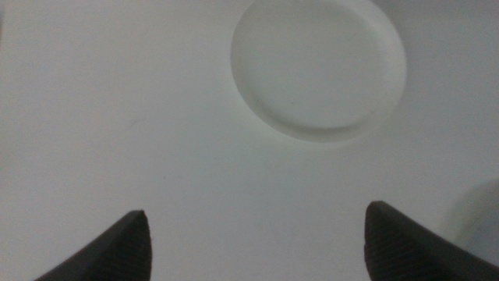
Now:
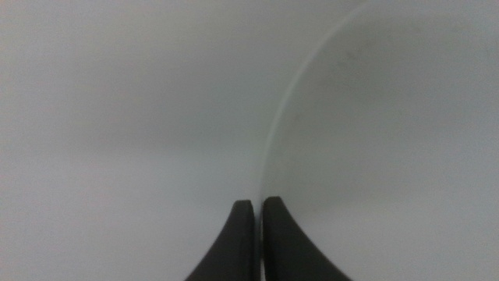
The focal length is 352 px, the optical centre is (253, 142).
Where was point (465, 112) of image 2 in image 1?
[327, 46]
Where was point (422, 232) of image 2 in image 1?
[310, 92]
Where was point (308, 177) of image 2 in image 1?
[264, 71]
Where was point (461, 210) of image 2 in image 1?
[327, 84]
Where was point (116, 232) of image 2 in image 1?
[193, 89]
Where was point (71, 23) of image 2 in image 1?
[179, 21]
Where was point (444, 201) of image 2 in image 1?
[319, 80]
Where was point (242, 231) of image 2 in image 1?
on the gripper
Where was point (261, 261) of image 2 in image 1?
on the gripper
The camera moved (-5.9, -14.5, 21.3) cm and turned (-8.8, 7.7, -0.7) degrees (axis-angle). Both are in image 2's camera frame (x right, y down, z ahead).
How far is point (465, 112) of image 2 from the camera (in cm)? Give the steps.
In image 1: (327, 46)
Lens distortion: small
With the camera's turn undone = (327, 46) rotated by (8.8, -7.7, 0.7) degrees = (283, -12)
Parallax in x = 283 - 465 = -182 px
Pixels from centre = 283 - 253 = 30 px
Depth = (focal length * move right - pixels from centre * move ahead) / parallax = (352 * (-5.9) - 30 * 21.3) / (-182) = (-2076.8 - 639) / (-182) = -2715.8 / (-182) = 14.9 cm
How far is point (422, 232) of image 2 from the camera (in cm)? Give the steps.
In image 1: (310, 92)
Lens distortion: small
With the camera's turn undone = (310, 92) rotated by (8.8, -7.7, 0.7) degrees = (264, 37)
Parallax in y = 37 - 232 = -195 px
Pixels from centre = 37 - 142 = -105 px
Depth = (focal length * move down - pixels from centre * move ahead) / parallax = (352 * (-14.5) - (-105) * 21.3) / (-195) = (-5104 - (-2236.5)) / (-195) = -2867.5 / (-195) = 14.7 cm
